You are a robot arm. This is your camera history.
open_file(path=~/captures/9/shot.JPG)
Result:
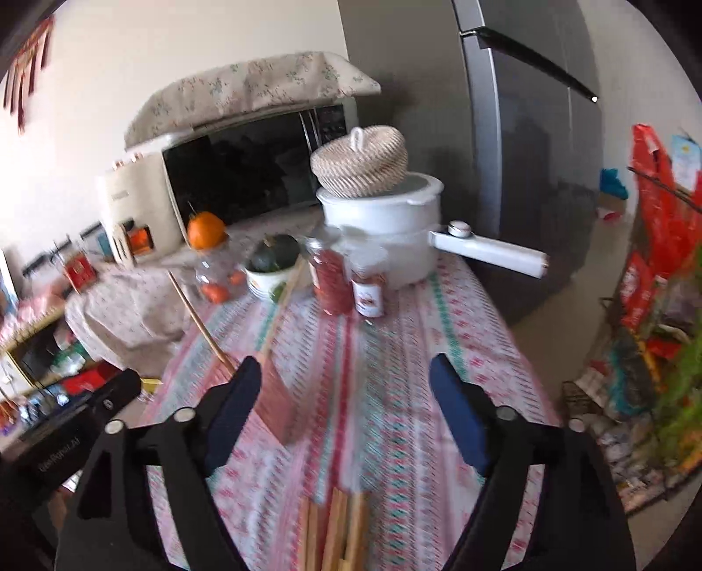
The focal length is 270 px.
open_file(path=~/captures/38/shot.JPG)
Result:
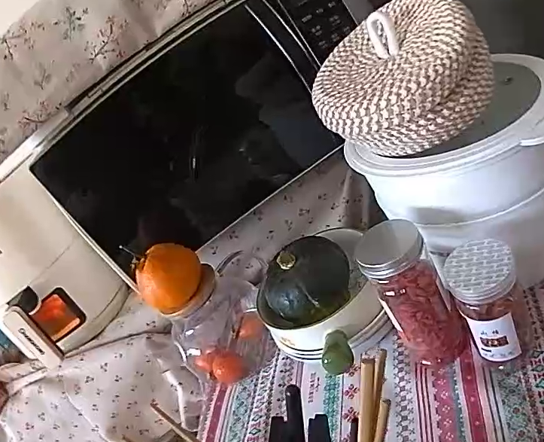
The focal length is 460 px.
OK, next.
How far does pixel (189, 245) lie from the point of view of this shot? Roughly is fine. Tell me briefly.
63 centimetres.

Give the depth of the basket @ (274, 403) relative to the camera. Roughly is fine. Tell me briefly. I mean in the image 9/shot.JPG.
That's 28 centimetres.

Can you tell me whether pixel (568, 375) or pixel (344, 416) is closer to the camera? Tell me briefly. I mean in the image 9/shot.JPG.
That would be pixel (344, 416).

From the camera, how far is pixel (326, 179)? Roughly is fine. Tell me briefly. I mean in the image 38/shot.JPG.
68 centimetres from the camera.

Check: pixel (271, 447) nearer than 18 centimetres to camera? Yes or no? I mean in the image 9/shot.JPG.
No

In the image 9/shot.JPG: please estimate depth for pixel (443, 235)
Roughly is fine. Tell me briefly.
45 centimetres from the camera.

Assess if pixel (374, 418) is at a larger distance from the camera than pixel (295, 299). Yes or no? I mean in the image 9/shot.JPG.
No

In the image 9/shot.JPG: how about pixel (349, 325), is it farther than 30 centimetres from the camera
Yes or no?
Yes

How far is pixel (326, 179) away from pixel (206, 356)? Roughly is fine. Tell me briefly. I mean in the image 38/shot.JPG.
Around 30 centimetres.

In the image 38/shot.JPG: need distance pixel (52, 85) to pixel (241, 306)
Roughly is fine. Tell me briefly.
37 centimetres

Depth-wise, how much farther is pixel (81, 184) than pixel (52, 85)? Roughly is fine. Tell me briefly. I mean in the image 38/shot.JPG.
7 centimetres behind.

